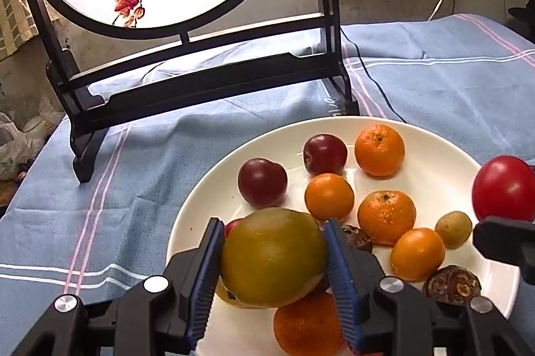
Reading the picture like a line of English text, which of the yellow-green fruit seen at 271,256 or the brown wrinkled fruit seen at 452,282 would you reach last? the brown wrinkled fruit
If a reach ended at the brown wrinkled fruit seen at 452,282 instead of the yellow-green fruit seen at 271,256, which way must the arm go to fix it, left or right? left
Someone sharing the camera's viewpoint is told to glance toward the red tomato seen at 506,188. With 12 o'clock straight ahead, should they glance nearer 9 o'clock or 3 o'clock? 3 o'clock
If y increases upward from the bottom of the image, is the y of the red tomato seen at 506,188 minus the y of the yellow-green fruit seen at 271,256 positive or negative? positive
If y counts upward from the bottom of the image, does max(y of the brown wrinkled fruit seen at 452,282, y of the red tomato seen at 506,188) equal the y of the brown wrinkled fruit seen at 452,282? no
